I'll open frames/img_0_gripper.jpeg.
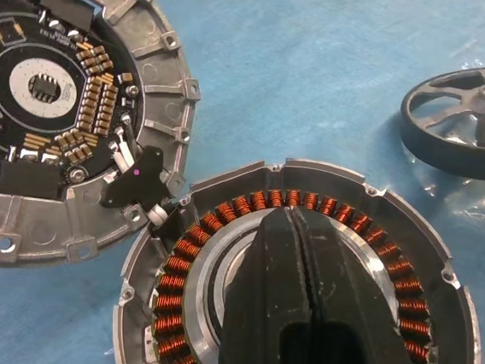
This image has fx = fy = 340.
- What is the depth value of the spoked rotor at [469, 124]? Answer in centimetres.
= 16.4
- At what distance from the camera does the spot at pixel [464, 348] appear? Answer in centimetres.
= 8.3
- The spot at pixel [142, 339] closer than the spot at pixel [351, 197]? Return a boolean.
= True
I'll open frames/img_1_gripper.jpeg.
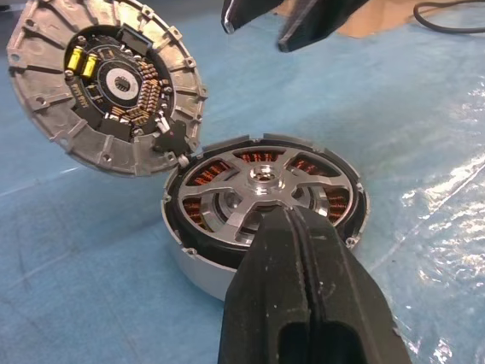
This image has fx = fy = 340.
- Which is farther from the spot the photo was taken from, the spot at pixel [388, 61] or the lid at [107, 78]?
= spot at pixel [388, 61]
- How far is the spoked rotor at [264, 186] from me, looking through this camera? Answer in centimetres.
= 14.7
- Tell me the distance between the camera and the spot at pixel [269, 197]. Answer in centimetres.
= 14.4
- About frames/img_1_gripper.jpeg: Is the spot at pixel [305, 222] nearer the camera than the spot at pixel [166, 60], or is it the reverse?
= spot at pixel [305, 222]
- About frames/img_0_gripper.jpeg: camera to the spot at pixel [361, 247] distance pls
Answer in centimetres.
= 10.8
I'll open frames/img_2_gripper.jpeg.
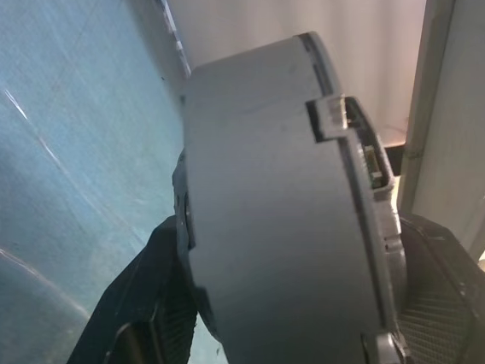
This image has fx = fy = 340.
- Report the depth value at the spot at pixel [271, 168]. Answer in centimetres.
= 6.3
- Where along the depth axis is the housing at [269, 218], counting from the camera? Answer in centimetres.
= 6.1
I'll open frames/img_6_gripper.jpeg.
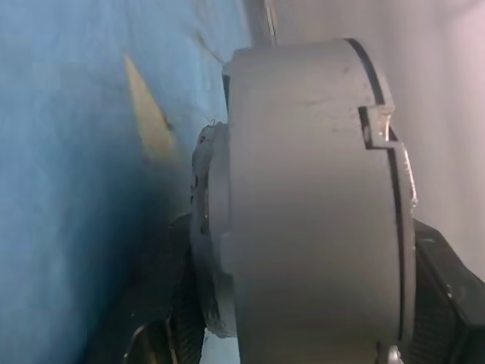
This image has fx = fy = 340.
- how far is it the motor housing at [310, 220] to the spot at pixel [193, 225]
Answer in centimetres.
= 2.6
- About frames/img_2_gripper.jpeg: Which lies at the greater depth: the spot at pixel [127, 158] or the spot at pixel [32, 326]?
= spot at pixel [127, 158]
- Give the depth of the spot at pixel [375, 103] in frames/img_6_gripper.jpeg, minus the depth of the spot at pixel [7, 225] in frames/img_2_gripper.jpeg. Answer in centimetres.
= -6.1
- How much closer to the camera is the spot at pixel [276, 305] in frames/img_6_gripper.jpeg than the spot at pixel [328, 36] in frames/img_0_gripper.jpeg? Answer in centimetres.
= 19.4
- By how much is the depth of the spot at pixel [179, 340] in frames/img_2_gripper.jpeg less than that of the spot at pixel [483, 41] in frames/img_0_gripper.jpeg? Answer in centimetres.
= 18.0
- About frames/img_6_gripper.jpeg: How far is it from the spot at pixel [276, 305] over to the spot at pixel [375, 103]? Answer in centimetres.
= 4.2
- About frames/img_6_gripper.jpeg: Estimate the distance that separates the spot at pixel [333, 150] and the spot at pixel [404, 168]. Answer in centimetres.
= 1.3
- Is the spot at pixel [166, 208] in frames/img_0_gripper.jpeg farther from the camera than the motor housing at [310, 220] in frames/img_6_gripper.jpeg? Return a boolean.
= True
